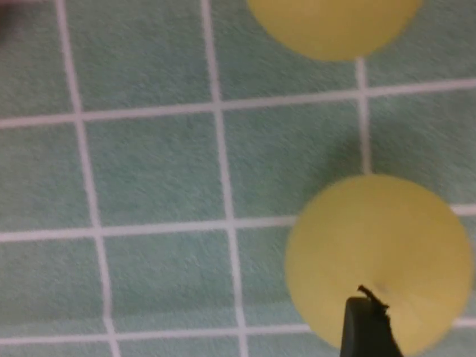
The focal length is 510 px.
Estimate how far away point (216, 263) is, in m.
0.178
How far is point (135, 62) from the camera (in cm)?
17.0
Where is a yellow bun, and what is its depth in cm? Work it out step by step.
Location: (378, 236)
Edge pixels: (286, 252), (472, 275)
Apparent span = √((472 - 286)² + (275 - 252)²) = 187 px
Actual span ≈ 5.2 cm
Distance from the camera = focal length · actual span / apparent span = 510 · 5.2 / 187 = 14.2 cm
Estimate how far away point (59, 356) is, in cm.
18.8
